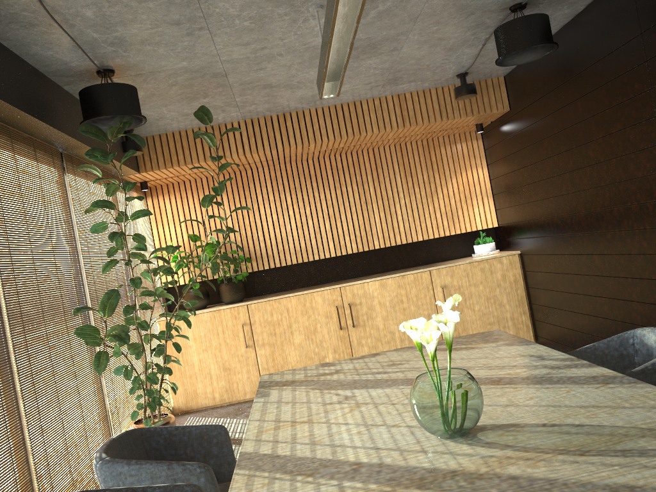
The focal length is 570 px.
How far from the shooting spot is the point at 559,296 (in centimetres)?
671

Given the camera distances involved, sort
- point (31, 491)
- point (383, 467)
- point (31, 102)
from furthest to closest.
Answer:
point (31, 102)
point (31, 491)
point (383, 467)

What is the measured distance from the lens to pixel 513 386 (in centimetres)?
279

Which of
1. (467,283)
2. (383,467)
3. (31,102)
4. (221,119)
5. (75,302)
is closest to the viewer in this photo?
(383,467)

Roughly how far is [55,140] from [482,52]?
167 inches

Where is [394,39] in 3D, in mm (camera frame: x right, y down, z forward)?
(599, -1847, 5080)

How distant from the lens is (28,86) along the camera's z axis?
4.08m

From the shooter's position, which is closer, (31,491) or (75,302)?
(31,491)

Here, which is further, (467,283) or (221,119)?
(467,283)

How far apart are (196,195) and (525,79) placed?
453 cm

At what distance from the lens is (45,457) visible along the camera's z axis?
3.84 metres

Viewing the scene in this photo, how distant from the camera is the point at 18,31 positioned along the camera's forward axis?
3661 millimetres

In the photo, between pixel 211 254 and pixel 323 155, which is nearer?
pixel 211 254

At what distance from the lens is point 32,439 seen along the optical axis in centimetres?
372

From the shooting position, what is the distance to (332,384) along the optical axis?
352 cm

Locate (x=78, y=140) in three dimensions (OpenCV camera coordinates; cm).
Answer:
(-216, -91, 492)

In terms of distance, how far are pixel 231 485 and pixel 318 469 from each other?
34cm

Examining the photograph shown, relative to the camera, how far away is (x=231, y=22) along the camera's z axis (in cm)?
411

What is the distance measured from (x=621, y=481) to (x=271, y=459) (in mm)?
1331

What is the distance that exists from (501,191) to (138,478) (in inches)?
252

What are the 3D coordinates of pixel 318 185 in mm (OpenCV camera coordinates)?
(-145, -885, 8304)

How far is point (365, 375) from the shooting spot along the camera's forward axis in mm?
3600

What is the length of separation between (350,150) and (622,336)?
16.6ft
